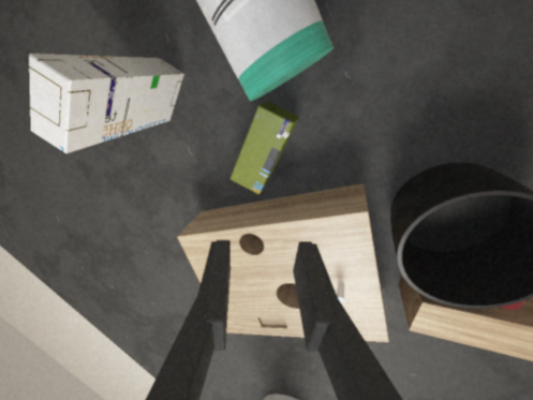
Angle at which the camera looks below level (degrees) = 60°
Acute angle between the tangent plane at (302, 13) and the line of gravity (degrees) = 39°
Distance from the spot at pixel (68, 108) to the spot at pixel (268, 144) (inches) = 5 inches
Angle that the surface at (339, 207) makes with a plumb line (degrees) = 0°
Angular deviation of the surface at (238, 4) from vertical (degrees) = 84°
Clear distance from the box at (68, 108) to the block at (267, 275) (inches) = 4 inches
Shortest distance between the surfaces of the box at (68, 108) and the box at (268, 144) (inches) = 3 inches
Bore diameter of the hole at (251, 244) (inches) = 1 inch
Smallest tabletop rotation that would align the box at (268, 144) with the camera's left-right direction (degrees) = 66°
